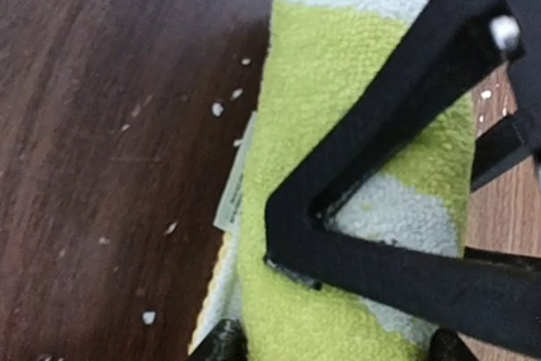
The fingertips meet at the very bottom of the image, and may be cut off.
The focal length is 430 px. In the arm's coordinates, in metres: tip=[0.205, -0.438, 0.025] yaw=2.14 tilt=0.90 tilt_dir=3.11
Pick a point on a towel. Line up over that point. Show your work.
Towel: at (330, 350)
Spot straight below the gripper: (330, 344)
Gap right in the image ≈ -0.015 m
Gap up in the image ≈ 0.005 m
Image right, in the arm's axes = (cos(yaw), sin(yaw)) = (cos(2.14), sin(2.14)) = (-0.539, 0.842)
Image up, in the arm's axes = (-sin(yaw), cos(yaw)) = (-0.842, -0.539)
Move = gap right × image right + gap up × image up = -0.015 × (-0.539, 0.842) + 0.005 × (-0.842, -0.539) = (0.004, -0.015) m
Goal = tip + move = (0.205, -0.438) + (0.004, -0.015) = (0.209, -0.453) m
Length of the move = √(0.004² + (-0.015)²) = 0.016 m
Lined up to begin with (within 0.02 m)? 0.016 < 0.02, so yes
